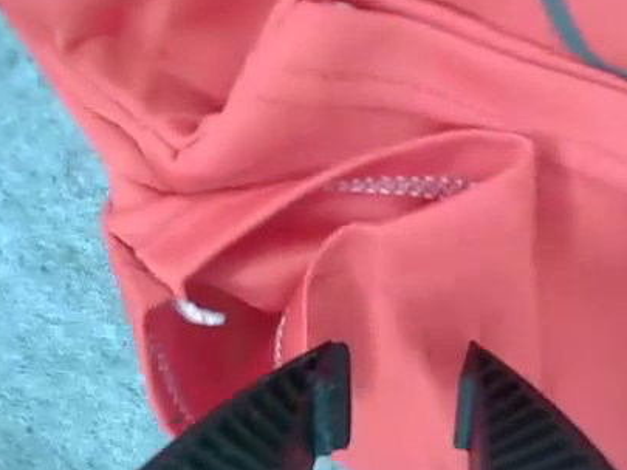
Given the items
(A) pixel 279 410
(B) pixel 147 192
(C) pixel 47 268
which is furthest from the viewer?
(C) pixel 47 268

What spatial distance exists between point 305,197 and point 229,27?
0.03m

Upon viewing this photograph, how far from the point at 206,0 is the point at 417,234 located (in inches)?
2.13

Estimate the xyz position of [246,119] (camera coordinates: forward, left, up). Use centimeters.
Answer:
(12.1, 1.1, 1.9)

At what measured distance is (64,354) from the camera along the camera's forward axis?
0.645 ft

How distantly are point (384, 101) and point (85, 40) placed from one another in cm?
5.4

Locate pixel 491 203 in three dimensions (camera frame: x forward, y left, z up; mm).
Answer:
(118, -31, 6)

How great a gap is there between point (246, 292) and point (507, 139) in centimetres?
5.4

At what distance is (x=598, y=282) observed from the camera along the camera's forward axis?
0.426 feet

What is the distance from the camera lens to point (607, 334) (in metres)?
0.13

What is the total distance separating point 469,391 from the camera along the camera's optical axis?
116 mm

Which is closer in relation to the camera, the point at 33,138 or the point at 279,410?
the point at 279,410

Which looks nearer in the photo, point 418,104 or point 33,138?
point 418,104

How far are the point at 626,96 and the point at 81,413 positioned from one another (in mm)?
168

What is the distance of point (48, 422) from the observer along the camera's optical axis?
0.701 ft

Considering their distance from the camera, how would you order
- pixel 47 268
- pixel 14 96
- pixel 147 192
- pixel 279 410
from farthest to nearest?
pixel 47 268 > pixel 14 96 > pixel 147 192 > pixel 279 410

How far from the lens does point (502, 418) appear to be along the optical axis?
10.5 centimetres

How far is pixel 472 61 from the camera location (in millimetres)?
117

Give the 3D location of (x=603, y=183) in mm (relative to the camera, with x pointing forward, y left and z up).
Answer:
(123, -53, 10)

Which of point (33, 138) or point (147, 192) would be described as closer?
point (147, 192)

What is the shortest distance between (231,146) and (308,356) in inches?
1.55

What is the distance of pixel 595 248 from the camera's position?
12.8 centimetres

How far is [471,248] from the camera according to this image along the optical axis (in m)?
0.12
